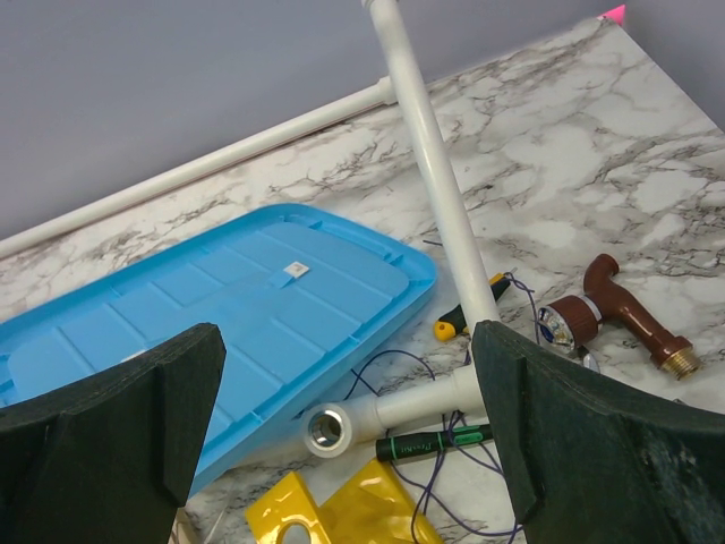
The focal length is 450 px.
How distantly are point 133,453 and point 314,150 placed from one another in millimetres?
535

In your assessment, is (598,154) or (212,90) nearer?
(598,154)

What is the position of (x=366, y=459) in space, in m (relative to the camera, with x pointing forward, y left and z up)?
(0.350, -0.001, -0.146)

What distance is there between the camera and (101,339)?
34.8 cm

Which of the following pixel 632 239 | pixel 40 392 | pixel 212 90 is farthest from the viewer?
pixel 212 90

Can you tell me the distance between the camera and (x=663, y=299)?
1.111ft

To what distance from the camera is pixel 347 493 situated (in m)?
0.325

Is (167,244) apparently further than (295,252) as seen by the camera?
Yes

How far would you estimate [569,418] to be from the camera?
0.082 metres

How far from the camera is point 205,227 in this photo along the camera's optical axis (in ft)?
1.895

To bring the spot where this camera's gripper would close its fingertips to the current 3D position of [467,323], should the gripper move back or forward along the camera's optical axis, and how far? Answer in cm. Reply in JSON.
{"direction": "forward", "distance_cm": 19.1}

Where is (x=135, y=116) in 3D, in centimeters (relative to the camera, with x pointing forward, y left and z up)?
(57.4, 30.0, 20.6)

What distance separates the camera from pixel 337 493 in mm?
331

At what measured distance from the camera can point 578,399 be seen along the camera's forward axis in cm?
8.1

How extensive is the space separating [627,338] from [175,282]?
0.384m

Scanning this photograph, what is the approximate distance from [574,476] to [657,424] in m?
0.024

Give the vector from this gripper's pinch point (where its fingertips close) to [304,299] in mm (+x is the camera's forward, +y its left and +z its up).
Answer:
(233, 46, -2)

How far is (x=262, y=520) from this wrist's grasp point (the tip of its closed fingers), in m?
0.177

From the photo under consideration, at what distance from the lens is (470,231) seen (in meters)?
0.342

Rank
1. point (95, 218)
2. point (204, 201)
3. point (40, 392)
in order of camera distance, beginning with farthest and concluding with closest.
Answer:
point (95, 218) > point (204, 201) > point (40, 392)

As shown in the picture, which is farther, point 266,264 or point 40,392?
point 266,264

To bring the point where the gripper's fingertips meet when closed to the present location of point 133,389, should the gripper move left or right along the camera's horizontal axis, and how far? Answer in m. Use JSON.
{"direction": "left", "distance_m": 0.042}

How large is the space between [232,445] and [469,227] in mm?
225

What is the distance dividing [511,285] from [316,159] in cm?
31.1

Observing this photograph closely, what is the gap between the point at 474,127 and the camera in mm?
509

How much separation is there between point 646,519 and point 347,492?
0.295 m

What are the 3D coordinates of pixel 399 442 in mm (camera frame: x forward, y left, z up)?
(331, -25, -125)
